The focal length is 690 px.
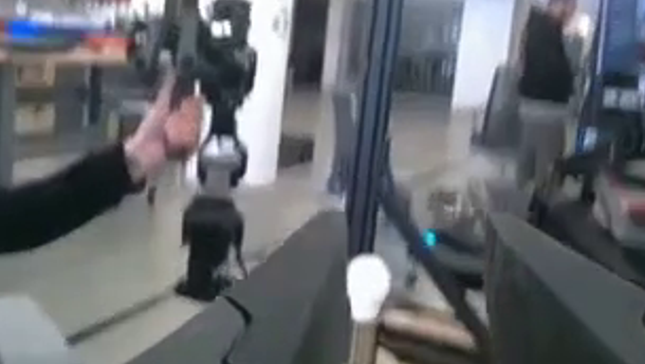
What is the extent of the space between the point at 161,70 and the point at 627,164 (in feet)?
1.886

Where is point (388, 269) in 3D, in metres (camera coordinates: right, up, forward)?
(0.088, -0.114, 0.922)

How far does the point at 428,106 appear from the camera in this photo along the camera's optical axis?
453.6cm

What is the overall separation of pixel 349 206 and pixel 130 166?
28.7 cm

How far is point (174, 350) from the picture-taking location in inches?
2.62

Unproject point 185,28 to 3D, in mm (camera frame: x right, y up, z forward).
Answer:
(-170, 192, 851)

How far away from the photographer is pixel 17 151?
3674mm

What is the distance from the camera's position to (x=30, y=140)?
3.718 meters

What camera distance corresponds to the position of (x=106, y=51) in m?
3.477

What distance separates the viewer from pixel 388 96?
868 mm

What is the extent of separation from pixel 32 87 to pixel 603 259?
11.135ft

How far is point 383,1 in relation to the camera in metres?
0.835

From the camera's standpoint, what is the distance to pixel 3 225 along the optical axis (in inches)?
35.52

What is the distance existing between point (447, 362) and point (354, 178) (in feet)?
0.871

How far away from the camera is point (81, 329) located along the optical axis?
2.731 meters

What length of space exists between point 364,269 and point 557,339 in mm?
761

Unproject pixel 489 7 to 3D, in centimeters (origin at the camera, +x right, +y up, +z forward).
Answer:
(107.3, 111.9, 427.6)

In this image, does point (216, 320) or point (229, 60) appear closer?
point (216, 320)

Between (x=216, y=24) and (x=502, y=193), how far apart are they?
0.881m
